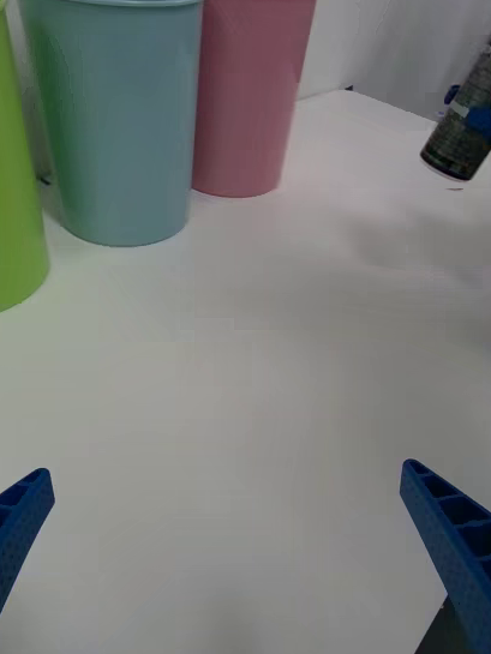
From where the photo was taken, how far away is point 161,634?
0.253 metres

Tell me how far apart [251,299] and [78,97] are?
0.743 feet

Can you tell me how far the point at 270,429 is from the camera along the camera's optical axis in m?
0.359

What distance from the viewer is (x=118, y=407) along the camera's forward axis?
349 millimetres

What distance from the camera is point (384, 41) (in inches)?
40.31

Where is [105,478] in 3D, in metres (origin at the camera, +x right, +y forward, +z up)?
(-0.094, 0.308, -0.101)

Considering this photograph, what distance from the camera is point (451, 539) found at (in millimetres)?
117

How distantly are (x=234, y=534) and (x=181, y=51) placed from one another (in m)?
0.371

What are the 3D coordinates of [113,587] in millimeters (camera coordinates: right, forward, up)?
(-76, 263, -151)

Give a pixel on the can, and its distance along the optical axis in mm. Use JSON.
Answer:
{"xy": [454, 145], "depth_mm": 448}

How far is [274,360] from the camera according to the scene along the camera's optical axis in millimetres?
409

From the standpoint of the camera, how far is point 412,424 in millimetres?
385

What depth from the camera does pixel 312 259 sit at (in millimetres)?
527

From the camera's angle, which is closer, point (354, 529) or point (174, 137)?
point (354, 529)

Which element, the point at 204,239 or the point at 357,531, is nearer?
the point at 357,531

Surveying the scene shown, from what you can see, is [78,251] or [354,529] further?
[78,251]

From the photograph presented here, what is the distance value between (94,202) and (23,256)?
0.096 m

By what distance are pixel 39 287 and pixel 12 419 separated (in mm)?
143
